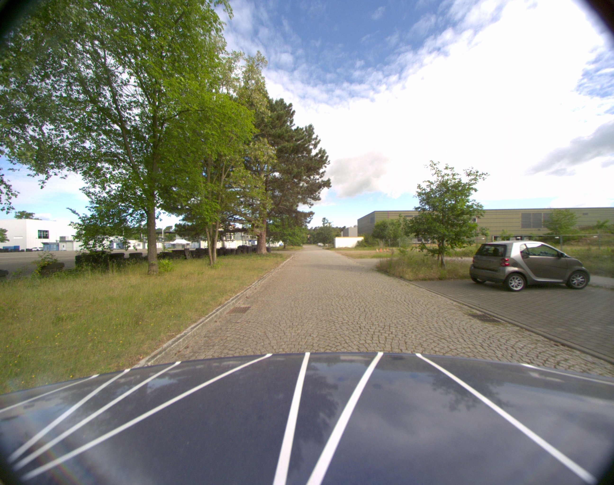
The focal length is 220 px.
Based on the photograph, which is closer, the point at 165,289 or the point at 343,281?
the point at 165,289

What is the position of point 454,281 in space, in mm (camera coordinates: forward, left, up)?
(8939, -6062, -1537)

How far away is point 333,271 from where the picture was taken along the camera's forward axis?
1289cm

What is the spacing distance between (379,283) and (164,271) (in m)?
9.03

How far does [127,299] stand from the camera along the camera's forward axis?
5.48m

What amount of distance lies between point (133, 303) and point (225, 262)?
10.2m

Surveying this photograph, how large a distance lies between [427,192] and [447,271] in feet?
13.9

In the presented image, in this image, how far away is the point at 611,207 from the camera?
2394 inches

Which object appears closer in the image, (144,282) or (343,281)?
(144,282)

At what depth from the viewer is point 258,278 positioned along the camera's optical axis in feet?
31.7

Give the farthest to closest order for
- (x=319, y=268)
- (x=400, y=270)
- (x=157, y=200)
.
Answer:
1. (x=319, y=268)
2. (x=400, y=270)
3. (x=157, y=200)

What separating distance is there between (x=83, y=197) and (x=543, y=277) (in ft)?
57.9

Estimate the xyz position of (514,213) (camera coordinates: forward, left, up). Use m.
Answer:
(61.08, -58.41, 9.00)

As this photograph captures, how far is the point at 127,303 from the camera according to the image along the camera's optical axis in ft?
16.0

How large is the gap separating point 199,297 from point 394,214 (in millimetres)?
62984

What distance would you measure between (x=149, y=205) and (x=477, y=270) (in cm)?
1211

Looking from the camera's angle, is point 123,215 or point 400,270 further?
point 400,270

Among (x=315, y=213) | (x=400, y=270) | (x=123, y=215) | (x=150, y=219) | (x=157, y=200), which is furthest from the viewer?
(x=315, y=213)

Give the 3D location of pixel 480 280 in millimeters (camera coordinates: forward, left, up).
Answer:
(7464, -5952, -1230)

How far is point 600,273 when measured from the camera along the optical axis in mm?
8524

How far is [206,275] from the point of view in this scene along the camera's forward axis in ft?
30.6

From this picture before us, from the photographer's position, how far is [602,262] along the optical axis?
10472mm

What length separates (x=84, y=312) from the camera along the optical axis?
4.42 meters
